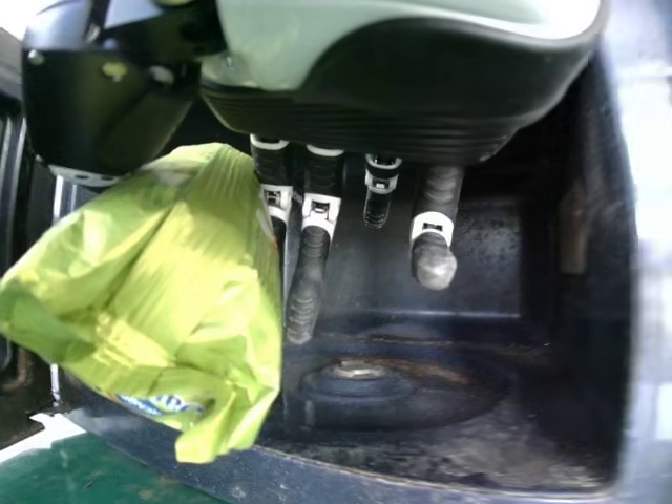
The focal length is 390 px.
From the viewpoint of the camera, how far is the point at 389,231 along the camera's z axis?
0.451 m

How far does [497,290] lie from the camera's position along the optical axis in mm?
394

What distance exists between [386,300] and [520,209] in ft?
0.601

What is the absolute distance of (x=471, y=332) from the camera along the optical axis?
388 millimetres

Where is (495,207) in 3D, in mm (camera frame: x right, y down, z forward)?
(158, -22, 404)

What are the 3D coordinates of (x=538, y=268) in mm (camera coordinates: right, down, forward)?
(194, 42, 370)

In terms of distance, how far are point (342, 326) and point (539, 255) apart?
241 mm

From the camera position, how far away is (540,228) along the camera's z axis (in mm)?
374

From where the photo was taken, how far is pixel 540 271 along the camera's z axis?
366 millimetres

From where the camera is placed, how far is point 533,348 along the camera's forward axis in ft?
1.102

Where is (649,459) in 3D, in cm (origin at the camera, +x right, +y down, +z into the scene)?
(10.0, 7.8, 8.7)

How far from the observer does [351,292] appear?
0.460 m

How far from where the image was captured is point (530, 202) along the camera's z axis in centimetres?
38.6

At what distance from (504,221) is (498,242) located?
0.024 m

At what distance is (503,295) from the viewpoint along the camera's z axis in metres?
0.391
